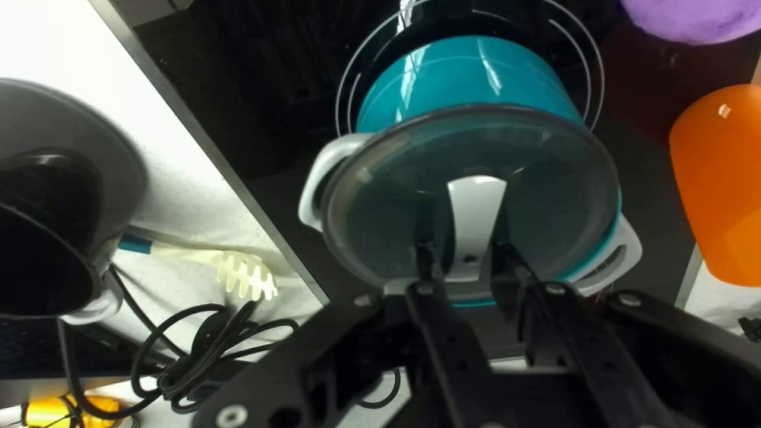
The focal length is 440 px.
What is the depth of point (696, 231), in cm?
22.5
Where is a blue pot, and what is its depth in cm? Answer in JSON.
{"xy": [469, 76], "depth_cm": 16.1}
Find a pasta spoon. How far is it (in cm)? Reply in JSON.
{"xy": [243, 273], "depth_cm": 32.9}
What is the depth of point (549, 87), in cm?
16.9
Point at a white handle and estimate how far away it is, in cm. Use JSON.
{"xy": [475, 205], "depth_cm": 14.4}
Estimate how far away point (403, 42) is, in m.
0.209
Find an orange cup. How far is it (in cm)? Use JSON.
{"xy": [722, 178], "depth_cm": 20.1}
